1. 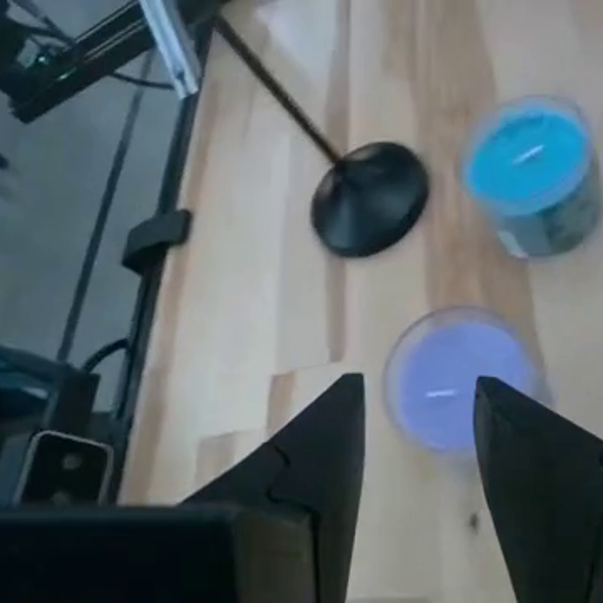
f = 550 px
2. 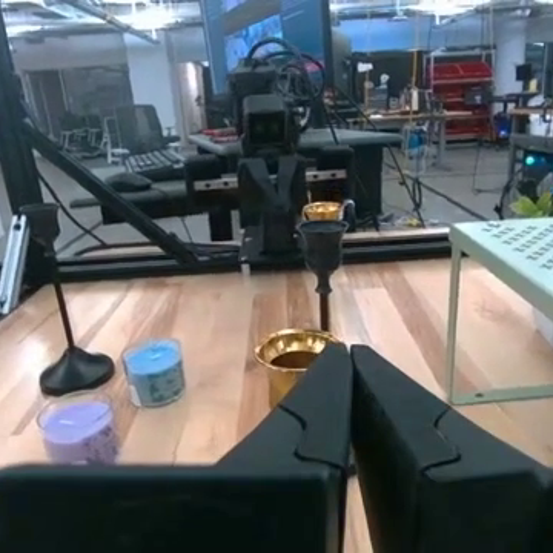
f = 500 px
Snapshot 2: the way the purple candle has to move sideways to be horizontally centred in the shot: right.
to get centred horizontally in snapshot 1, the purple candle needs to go left.
